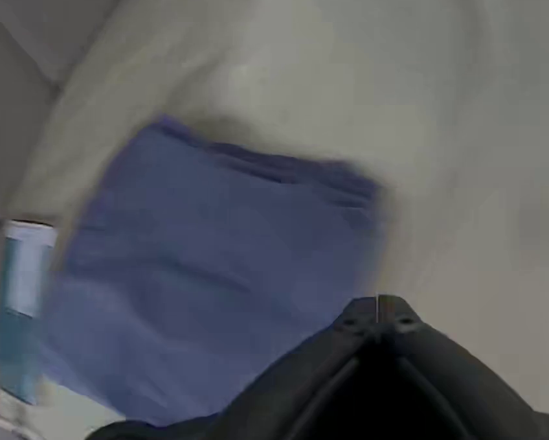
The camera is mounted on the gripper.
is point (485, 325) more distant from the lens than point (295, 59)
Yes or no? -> no
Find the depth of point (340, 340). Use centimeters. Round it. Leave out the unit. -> 9
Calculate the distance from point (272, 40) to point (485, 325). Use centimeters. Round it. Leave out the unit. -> 29
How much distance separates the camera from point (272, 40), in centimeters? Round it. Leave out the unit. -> 31
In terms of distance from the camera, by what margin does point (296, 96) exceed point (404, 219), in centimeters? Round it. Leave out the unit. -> 5
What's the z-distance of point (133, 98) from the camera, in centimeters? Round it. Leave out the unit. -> 33
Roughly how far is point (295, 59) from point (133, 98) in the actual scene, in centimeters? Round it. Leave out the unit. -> 16
